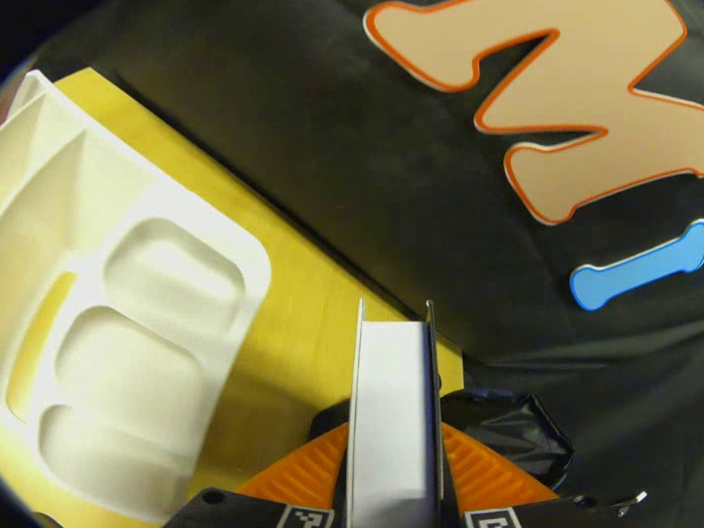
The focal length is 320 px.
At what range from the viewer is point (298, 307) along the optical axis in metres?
0.462

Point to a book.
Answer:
[393,448]

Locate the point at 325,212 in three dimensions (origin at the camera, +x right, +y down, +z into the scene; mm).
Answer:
(-37, -80, 429)

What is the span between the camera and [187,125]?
35.4cm

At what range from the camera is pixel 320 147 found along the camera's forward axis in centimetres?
34.3

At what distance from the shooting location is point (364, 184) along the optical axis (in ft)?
1.220

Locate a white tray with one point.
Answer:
[92,299]

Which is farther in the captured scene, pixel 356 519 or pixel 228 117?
pixel 228 117

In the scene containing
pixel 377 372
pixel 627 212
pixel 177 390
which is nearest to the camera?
pixel 377 372

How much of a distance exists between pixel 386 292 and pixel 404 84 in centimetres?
43.6

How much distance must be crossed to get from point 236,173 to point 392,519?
47.2cm

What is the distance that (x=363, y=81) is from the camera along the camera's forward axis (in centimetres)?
26.0

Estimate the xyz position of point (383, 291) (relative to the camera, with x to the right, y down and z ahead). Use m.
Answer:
(0.059, 0.060, 0.601)

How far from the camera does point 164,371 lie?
17.0 centimetres

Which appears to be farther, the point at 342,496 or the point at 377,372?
the point at 377,372

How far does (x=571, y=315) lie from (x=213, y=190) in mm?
679

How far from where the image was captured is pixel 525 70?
0.641ft

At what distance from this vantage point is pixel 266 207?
0.487 m

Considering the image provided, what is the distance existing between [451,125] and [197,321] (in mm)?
292
